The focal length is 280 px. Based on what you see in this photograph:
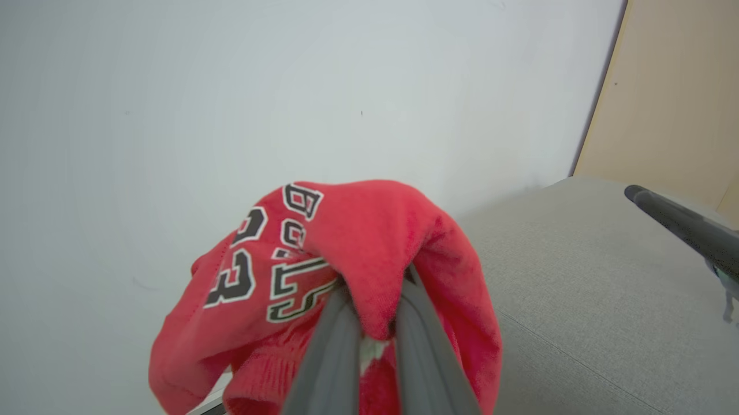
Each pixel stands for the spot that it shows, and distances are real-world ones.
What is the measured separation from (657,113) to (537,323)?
129.8 centimetres

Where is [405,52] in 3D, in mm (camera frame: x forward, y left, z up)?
(574, -73, 343)

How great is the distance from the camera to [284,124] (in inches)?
18.68

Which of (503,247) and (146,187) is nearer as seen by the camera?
(146,187)

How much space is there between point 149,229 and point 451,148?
700 mm

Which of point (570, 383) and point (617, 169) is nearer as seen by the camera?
point (570, 383)

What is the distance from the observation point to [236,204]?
1.537ft

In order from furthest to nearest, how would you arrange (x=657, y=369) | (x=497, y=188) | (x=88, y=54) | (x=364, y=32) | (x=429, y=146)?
(x=497, y=188)
(x=429, y=146)
(x=364, y=32)
(x=657, y=369)
(x=88, y=54)

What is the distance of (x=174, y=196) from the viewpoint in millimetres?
407

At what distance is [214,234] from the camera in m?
0.463

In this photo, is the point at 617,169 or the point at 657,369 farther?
the point at 617,169

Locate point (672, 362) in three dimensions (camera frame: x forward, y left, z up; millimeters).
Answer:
(354, -409, -195)

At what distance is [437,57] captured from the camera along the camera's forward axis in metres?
0.631

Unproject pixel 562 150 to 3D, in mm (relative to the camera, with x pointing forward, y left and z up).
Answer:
(1321, -913, 330)

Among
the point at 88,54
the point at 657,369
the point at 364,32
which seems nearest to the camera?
the point at 88,54

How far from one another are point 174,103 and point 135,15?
102 mm

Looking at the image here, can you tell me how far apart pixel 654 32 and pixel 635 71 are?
0.148 meters

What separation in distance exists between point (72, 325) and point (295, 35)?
1.770 ft

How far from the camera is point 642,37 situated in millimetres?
1079

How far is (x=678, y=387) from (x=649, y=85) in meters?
1.335

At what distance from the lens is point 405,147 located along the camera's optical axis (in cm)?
67.1

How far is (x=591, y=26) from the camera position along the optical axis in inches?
41.15

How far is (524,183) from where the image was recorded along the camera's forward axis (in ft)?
3.860
